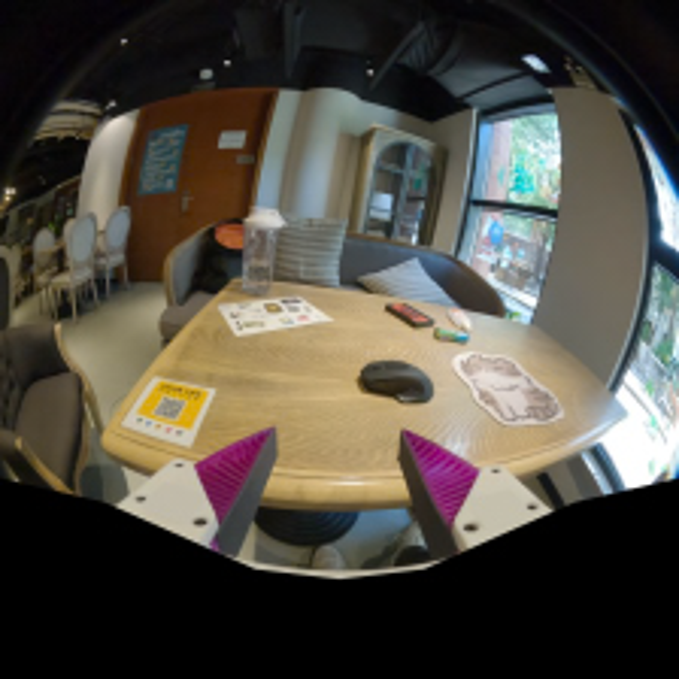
the round wooden table at (304, 389) / the yellow card at (171, 410) distance ... 18 cm
larger camera distance the dark mouse at (395, 380) or the patterned mouse mat at (507, 383) ... the patterned mouse mat
nearer item, the surface at (334, 201) vs the printed sheet at (274, 313) ... the printed sheet at (274, 313)
the round wooden table at (304, 389) or the yellow card at (171, 410) farther away ... the round wooden table
lens-to-surface at (298, 259) distance ... 148 cm
depth separation the surface at (231, 331) to the surface at (477, 244) ... 159 cm
farther from camera (the surface at (459, 453) vs the surface at (331, 134)) ... the surface at (331, 134)
